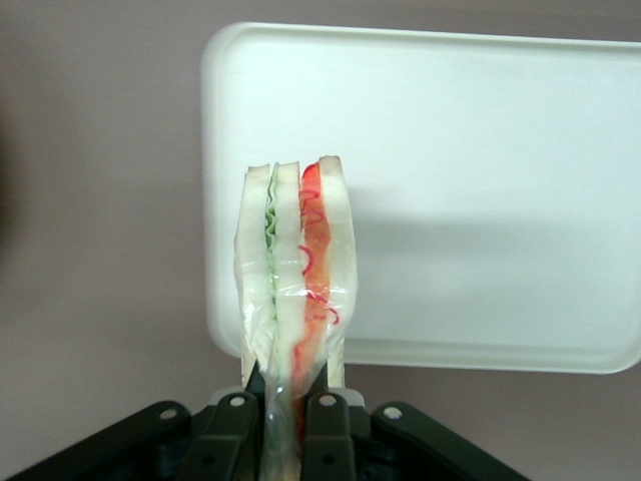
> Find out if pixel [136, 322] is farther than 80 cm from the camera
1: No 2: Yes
1
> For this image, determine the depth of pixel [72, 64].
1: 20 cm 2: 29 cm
2
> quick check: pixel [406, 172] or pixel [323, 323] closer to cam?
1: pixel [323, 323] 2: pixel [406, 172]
1
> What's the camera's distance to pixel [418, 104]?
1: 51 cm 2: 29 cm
2
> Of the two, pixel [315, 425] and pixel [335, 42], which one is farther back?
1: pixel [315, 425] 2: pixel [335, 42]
2
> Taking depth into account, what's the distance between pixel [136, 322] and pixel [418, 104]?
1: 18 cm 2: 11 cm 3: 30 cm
3
